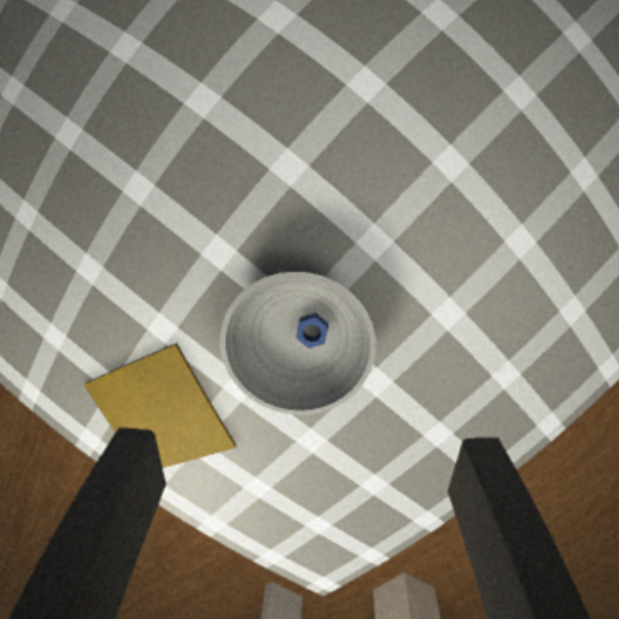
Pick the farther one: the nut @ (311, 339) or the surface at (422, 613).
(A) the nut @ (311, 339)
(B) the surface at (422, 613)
B
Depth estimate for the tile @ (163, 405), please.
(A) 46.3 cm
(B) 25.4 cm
B
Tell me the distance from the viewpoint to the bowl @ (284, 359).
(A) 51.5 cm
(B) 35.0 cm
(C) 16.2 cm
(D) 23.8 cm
D
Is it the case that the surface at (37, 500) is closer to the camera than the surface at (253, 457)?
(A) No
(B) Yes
A
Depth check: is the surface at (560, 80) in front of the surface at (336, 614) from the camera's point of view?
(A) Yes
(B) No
A
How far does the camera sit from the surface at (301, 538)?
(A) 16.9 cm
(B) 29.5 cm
B
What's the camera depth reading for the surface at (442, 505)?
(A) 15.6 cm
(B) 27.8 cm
B
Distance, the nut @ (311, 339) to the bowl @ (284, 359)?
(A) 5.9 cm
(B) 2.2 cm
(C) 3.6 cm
B
